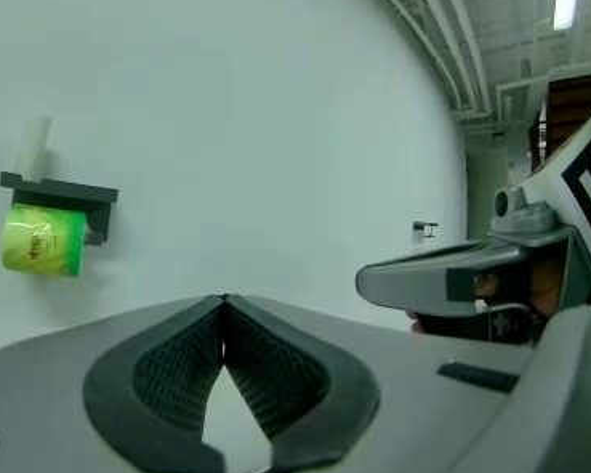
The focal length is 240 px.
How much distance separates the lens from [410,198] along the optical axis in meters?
1.413

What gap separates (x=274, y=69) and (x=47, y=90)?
557 millimetres

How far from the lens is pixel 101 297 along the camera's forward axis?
1.172 ft

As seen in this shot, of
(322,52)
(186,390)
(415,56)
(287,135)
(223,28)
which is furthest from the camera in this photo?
(415,56)

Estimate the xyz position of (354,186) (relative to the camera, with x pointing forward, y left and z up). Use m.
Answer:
(0.917, -0.225, 0.178)

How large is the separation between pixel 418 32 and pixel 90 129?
217.7 cm

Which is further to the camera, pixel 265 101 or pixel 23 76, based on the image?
pixel 265 101

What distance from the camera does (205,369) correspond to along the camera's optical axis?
3.87 inches

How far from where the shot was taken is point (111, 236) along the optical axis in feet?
1.161

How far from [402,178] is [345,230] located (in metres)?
0.623

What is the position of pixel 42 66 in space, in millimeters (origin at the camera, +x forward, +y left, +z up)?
(190, 410, 265)

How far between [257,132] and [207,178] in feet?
0.601

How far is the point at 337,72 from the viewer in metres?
0.785

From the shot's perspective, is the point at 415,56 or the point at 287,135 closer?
the point at 287,135

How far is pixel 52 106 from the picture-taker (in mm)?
226

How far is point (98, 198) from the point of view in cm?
26.1

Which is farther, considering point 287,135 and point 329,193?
point 329,193

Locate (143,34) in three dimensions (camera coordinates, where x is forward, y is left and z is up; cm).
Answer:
(30.3, 28.3, 39.4)

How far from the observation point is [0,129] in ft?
0.566

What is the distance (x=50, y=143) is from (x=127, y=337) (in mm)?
418

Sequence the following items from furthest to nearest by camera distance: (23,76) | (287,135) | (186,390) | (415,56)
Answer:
(415,56) > (287,135) > (23,76) > (186,390)

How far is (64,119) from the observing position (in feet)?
0.815
